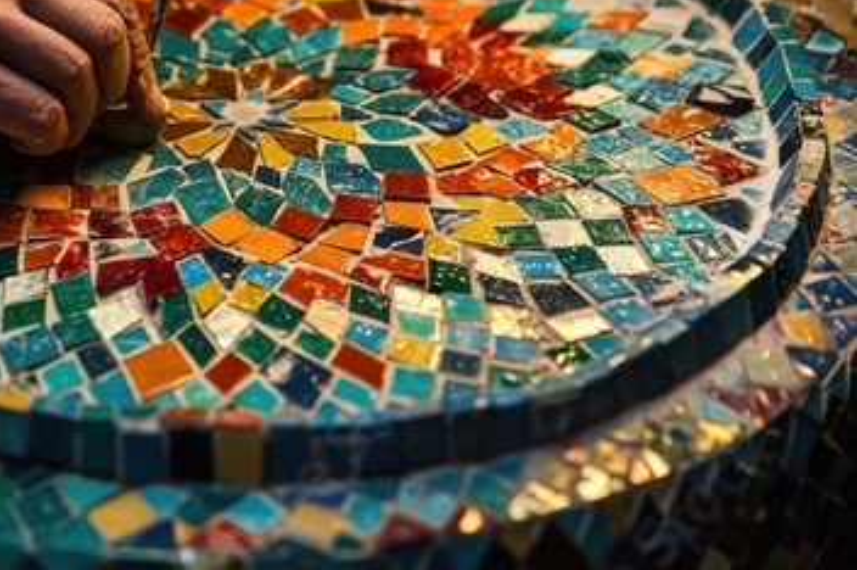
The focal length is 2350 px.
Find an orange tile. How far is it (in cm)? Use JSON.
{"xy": [678, 183], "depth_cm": 75.7}
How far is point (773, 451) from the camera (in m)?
0.685
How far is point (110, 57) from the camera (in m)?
0.747
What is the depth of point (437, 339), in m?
0.696
